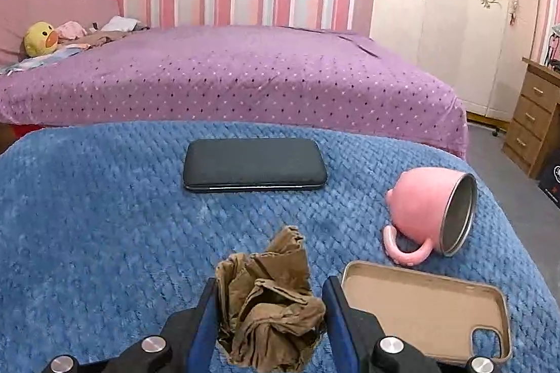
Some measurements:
What's the 3D distance the blue blanket at (69, 252) to the tan phone case at (429, 313) (inches)? Answer: 12.1 in
please estimate depth for the crumpled brown paper wad at (269, 311)
(Unit: inches) Answer: 3.7 in
Can you measure the black case at (254, 165) to the crumpled brown paper wad at (269, 311) (inches)? Answer: 9.9 in
Find the distance between the tipped pink mug at (429, 207) and the purple bed at (221, 80). (Unit: inches) Answer: 31.5 in
Looking at this picture, how long is the black case at (254, 165) (inches)? Answer: 6.1 in
